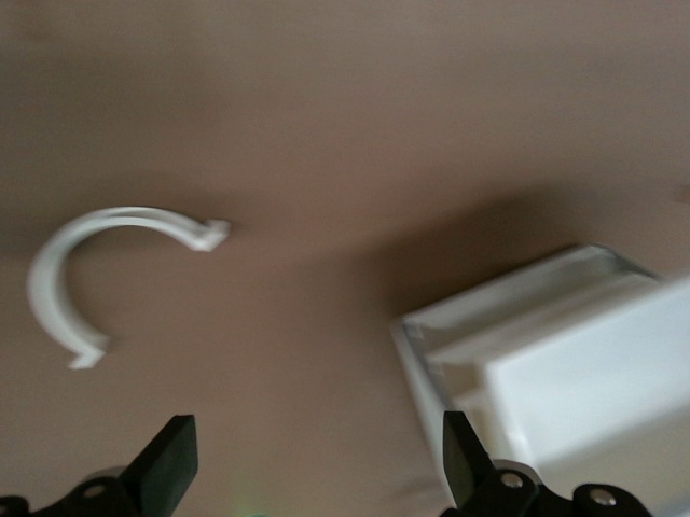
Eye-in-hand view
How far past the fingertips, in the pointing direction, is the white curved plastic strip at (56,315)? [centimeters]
Roughly 21.1cm

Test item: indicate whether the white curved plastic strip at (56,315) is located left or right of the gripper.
Left

